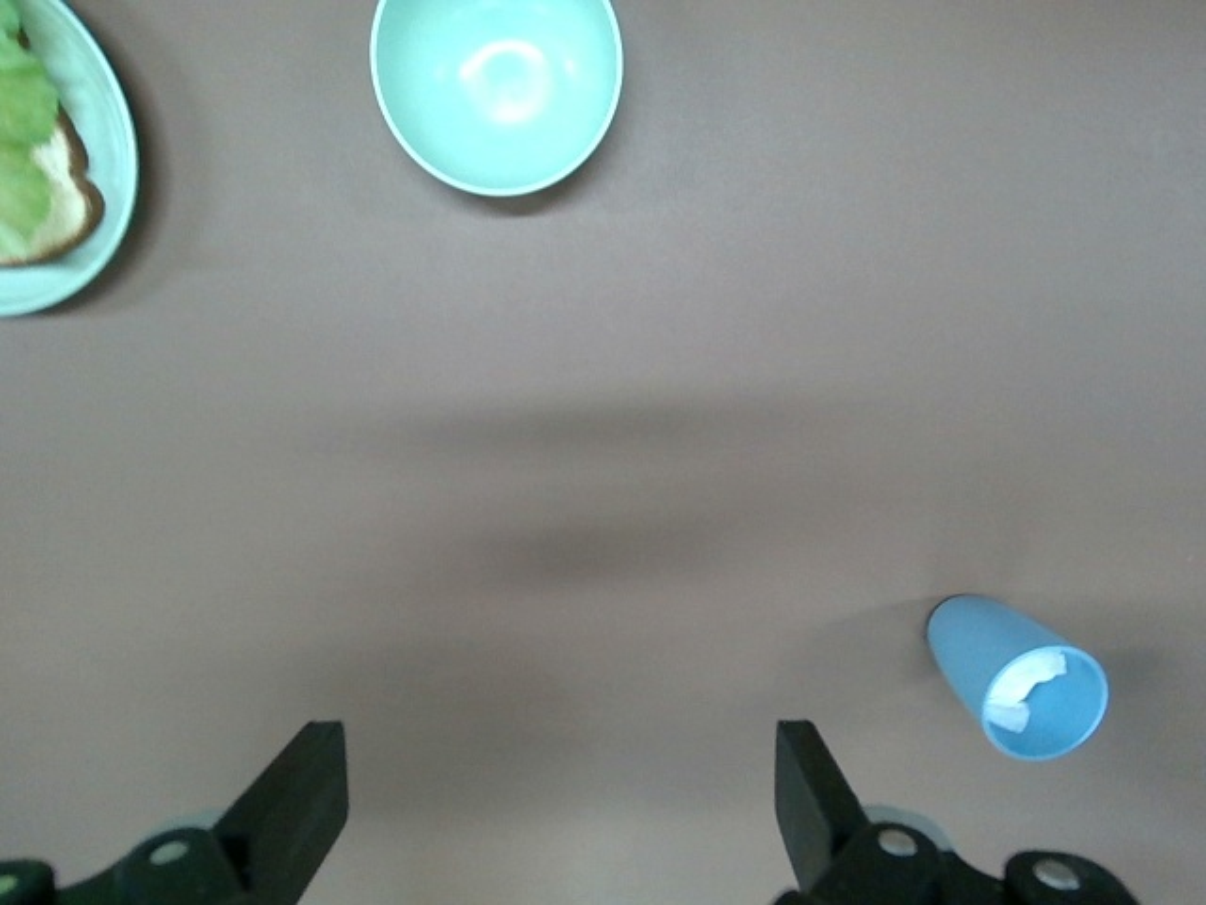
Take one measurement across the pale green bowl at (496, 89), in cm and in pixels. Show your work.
Real span ≈ 13.0 cm
Edge pixels: (377, 98), (617, 98)
Apparent span = 617 - 377 = 240 px
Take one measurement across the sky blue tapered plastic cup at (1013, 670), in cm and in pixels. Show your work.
Real span ≈ 8.0 cm
Edge pixels: (980, 724), (1043, 625)
Apparent span = sqrt((1043 - 980)^2 + (724 - 625)^2) = 117 px
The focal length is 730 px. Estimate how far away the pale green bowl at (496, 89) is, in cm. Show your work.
Distance = focal length * real span / apparent span = 730 * 13.0 / 240 = 39.5 cm
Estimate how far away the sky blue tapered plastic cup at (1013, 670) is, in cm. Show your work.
Distance = focal length * real span / apparent span = 730 * 8.0 / 117 = 49.9 cm
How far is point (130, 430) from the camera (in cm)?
47.8
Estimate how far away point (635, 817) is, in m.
0.572
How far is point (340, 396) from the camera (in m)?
0.479
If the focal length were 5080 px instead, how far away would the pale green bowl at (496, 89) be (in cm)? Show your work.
Distance = focal length * real span / apparent span = 5080 * 13.0 / 240 = 275.2 cm
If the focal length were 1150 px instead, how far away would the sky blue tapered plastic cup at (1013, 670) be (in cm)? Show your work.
Distance = focal length * real span / apparent span = 1150 * 8.0 / 117 = 78.6 cm
